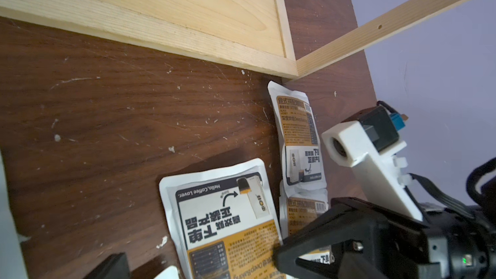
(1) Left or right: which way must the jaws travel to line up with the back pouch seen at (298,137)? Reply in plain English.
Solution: The back pouch seen at (298,137) is positioned to the gripper's right.
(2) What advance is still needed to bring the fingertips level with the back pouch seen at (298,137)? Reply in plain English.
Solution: Projected onto the approach axis, the distance from the fingertips to the back pouch seen at (298,137) comes to 0.160m.
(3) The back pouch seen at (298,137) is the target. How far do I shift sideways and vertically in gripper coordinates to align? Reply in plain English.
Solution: Aligning the claw with the back pouch seen at (298,137) in the end effector's frame takes 0.080m right and 0.037m down.
